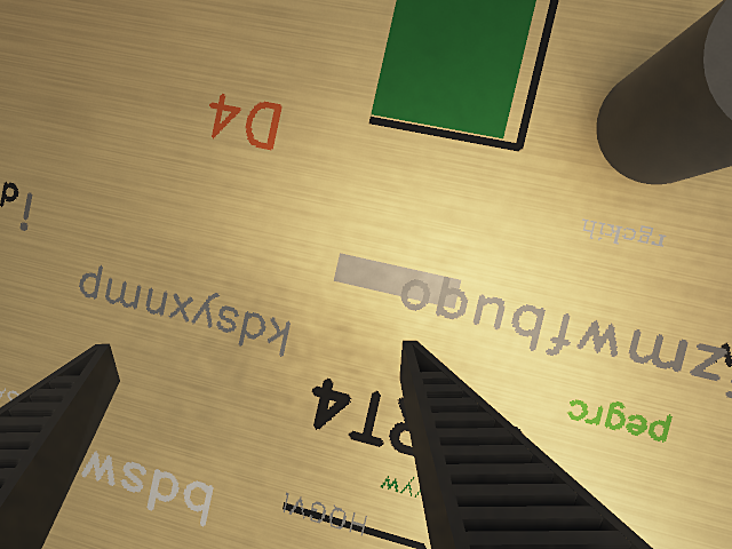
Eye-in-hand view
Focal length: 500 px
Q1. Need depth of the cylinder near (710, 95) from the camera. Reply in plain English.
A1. The cylinder near (710, 95) appears at a camera distance of 12.9 centimeters.

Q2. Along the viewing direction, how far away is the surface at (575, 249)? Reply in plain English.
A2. Measured from the camera, the surface at (575, 249) is 19.2 centimeters away.

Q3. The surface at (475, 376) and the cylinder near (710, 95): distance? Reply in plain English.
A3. The Euclidean distance from the surface at (475, 376) to the cylinder near (710, 95) measures 11.3 centimeters.

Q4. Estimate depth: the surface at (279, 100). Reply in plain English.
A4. From the lens, the surface at (279, 100) is about 19.6 centimeters away.

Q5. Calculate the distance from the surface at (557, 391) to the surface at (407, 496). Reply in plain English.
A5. The 3D distance between the surface at (557, 391) and the surface at (407, 496) comes to 7.0 centimeters.

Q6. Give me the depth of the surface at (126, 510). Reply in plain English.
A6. The camera sees the surface at (126, 510) at a depth of 20.3 centimeters.

